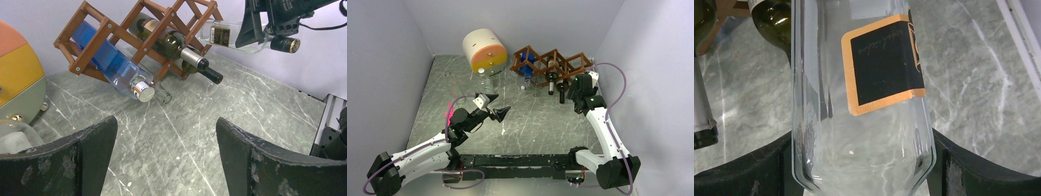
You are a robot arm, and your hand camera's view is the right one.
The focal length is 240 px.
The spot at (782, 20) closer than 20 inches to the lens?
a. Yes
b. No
a

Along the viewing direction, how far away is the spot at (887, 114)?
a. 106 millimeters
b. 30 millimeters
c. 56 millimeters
a

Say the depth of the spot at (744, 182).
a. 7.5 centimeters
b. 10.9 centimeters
a

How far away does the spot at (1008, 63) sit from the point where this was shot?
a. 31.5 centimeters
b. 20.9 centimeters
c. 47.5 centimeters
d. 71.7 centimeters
a

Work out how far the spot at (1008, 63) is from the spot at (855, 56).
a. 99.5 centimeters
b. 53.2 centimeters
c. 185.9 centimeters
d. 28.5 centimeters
d

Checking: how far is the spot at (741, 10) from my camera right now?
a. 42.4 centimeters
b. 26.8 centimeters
b

